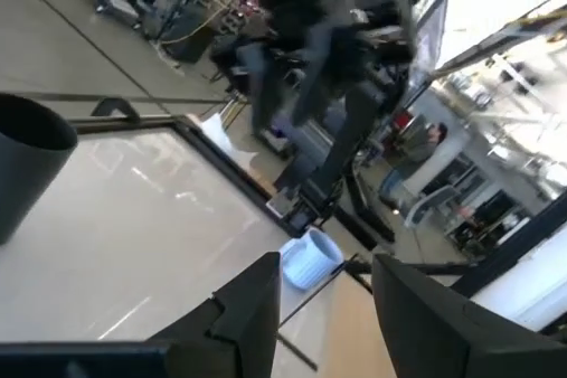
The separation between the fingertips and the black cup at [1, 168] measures 12.2 in.
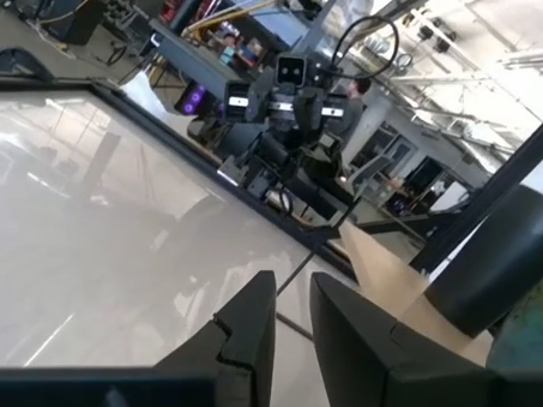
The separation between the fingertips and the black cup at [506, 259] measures 12.2 in.
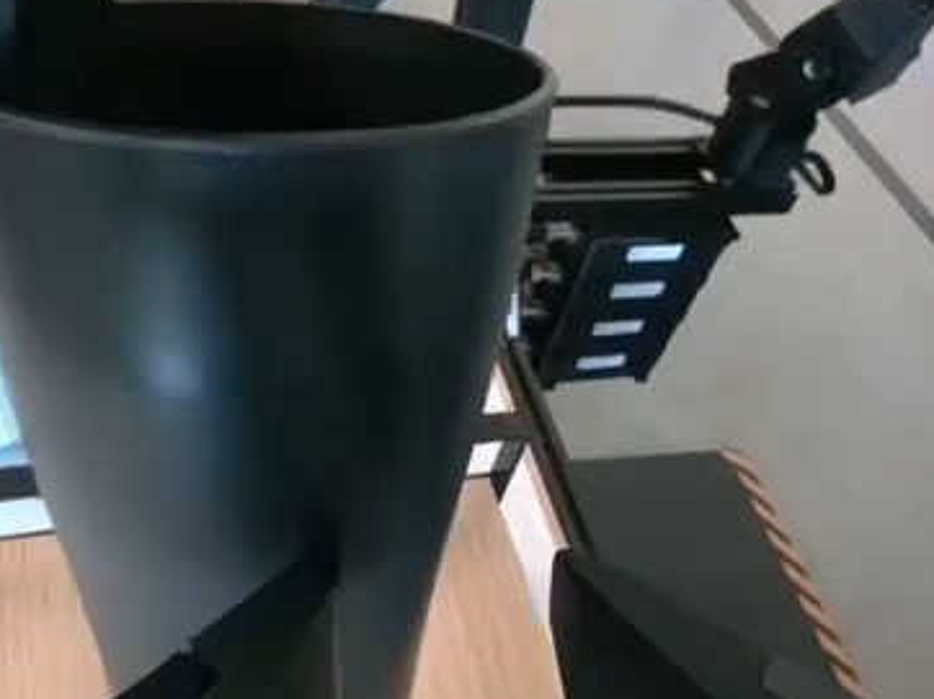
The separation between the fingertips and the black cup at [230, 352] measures 1.7 in.
